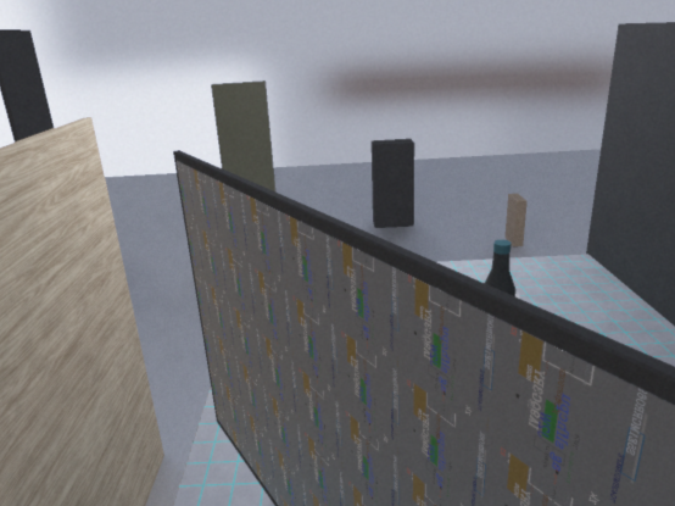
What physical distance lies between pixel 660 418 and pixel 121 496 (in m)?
1.491

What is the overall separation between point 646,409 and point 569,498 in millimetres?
62

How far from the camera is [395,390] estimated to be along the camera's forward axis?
1.018ft

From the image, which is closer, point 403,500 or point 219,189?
point 403,500

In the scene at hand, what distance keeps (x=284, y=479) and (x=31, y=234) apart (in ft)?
2.551

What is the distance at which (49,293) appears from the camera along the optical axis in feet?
3.503

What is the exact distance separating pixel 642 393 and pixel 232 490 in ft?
2.292

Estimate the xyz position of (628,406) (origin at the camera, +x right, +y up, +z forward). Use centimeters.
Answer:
(10.1, -5.3, 18.8)

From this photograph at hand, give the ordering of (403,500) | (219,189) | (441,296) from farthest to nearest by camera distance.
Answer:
(219,189) > (403,500) > (441,296)

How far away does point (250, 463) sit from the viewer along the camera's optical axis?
611 millimetres

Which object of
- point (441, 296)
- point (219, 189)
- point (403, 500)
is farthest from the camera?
point (219, 189)

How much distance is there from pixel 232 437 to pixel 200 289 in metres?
0.193

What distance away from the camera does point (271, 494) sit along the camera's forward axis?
57.3 cm

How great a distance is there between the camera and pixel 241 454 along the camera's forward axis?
63.4 centimetres

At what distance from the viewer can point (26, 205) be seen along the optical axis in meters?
0.998

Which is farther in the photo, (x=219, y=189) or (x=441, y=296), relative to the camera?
(x=219, y=189)

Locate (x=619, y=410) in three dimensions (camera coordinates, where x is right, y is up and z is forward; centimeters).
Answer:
(9.9, -5.5, 19.1)

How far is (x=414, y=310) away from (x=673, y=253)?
1.054 metres

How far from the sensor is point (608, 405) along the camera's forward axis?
19.4 centimetres

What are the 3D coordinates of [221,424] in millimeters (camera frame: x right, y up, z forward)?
(-151, -223, 683)

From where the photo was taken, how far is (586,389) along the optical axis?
0.200 m

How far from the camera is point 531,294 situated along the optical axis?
1269 millimetres
